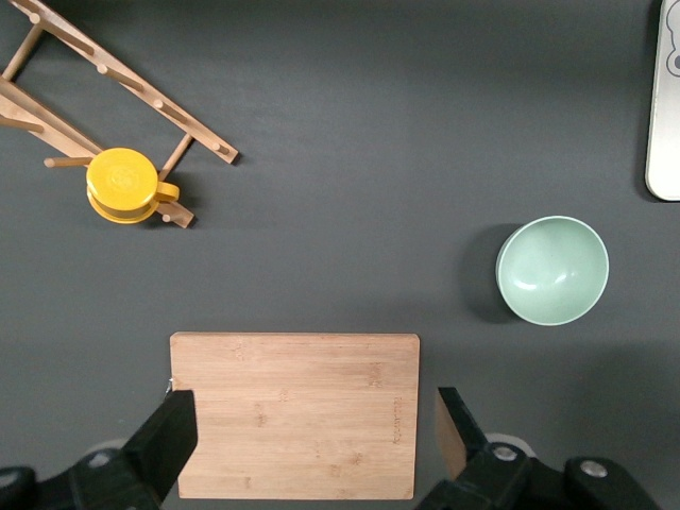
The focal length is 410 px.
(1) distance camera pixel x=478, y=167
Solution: 53.2 centimetres
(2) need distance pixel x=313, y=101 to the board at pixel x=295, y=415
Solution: 41.6 centimetres
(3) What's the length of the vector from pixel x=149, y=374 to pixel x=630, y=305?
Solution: 66.6 centimetres
